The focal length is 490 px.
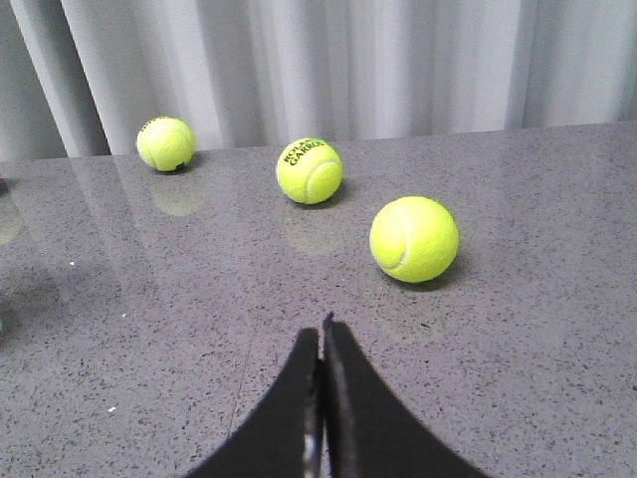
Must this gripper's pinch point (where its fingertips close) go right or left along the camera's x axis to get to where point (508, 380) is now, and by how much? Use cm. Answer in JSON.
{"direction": "right", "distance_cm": 11.5}

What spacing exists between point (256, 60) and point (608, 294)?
1.601ft

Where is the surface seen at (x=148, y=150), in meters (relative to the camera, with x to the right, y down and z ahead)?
(-0.198, -0.091, 0.586)

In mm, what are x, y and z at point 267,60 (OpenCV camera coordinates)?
(-63, -217, 640)

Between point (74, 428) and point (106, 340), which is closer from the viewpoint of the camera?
point (74, 428)

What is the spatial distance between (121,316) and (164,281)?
0.047 meters

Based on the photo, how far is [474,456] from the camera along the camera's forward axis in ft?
0.861

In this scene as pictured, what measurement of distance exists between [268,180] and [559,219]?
0.308 meters

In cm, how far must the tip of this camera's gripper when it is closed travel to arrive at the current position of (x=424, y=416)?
19.5

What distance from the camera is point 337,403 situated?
0.274 feet

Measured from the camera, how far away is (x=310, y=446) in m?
0.069

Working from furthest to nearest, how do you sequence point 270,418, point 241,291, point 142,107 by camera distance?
point 142,107 → point 241,291 → point 270,418

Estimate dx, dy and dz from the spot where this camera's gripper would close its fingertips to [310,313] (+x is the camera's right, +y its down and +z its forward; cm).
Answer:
(-0.7, 3.3, 25.2)

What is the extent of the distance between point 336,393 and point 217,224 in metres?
0.424

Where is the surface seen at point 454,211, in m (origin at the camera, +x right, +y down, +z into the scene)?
(0.134, -0.015, 0.474)

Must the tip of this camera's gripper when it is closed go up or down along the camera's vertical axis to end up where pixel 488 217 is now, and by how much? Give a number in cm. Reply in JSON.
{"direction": "up", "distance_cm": 4.1}

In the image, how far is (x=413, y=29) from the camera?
600mm

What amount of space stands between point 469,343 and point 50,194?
511mm

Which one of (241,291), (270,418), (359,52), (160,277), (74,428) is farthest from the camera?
(359,52)

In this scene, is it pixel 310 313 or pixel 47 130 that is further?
pixel 47 130

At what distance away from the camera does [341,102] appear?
0.663m

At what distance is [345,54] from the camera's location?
24.83 inches

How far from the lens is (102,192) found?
1.922ft

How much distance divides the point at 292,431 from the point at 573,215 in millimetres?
449

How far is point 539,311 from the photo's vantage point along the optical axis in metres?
0.349

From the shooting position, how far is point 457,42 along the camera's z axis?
0.616m

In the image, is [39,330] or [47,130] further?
[47,130]
